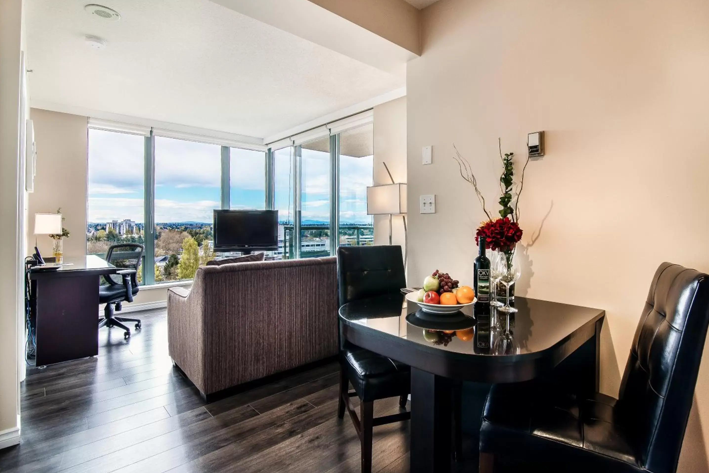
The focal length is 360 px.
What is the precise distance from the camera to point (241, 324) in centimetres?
253

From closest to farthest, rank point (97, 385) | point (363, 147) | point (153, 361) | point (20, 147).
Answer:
point (20, 147)
point (97, 385)
point (153, 361)
point (363, 147)

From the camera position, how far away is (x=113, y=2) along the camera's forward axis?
2403 millimetres

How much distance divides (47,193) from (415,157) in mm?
4706

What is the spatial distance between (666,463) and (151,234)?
5856mm

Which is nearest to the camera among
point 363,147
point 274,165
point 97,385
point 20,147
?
point 20,147

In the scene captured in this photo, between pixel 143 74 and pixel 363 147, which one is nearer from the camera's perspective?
pixel 143 74

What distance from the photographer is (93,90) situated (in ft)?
13.2

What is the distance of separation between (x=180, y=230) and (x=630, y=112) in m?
5.67

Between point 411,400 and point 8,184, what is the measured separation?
225 cm

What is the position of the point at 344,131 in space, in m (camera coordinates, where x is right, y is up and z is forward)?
(-0.13, 1.44, 4.97)

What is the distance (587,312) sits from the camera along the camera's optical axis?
1.58 metres

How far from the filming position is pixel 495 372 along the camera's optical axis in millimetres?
995

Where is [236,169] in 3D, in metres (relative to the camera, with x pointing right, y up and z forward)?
(-2.00, 1.13, 6.17)

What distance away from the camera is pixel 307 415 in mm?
2194

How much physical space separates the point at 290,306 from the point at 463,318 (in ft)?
5.36

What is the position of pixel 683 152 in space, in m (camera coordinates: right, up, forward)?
(1.30, 0.33, 1.41)

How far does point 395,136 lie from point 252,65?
5.40 feet

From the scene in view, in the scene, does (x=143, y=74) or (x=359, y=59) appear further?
(x=143, y=74)

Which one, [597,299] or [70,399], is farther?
[70,399]

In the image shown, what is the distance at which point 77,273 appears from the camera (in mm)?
3201

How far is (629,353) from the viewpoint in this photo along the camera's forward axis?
1514 millimetres

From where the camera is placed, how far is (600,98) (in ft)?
5.33
